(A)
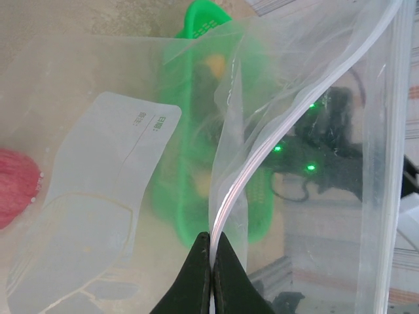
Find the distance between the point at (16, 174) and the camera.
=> Around 256 mm.
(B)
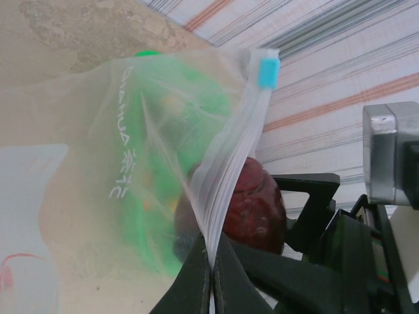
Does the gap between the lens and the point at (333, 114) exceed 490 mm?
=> Yes.
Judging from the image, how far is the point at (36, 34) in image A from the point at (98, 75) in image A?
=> Around 79 mm.
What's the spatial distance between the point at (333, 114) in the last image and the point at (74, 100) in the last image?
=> Around 699 mm.
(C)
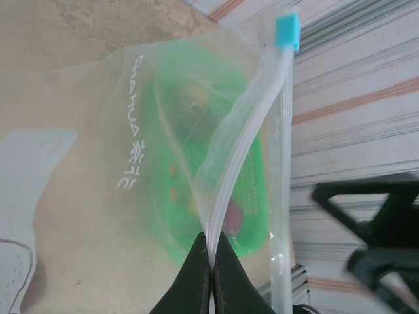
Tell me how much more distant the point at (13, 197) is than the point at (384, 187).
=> Around 122 mm.
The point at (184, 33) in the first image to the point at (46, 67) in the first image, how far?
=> Around 177 mm.
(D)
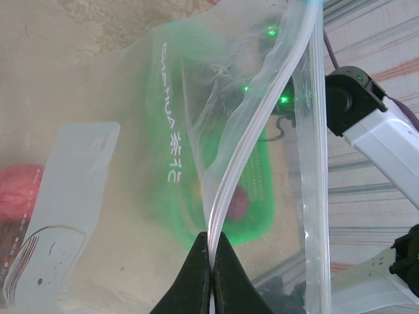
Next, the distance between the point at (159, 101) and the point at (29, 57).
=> Around 188 mm.
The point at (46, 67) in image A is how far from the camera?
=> Around 294 mm.
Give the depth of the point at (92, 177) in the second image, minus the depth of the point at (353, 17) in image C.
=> -367 mm.
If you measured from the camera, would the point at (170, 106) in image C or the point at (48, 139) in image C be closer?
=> The point at (48, 139) in image C.
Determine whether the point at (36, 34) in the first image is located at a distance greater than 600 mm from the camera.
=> No.
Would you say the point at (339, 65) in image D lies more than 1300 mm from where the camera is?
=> No.
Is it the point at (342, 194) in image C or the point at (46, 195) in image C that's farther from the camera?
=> The point at (46, 195) in image C.
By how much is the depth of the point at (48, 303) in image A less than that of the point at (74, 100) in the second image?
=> 103 mm.
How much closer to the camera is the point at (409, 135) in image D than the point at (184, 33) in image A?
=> 72 mm.
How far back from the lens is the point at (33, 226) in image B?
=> Around 317 mm.
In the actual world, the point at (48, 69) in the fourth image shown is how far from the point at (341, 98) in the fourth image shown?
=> Around 382 mm.
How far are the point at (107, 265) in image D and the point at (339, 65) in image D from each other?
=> Around 803 mm.
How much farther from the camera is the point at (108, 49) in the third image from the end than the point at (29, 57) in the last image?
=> 160 mm.
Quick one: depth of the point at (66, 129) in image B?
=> Around 377 mm.
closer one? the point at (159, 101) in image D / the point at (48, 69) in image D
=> The point at (48, 69) in image D.
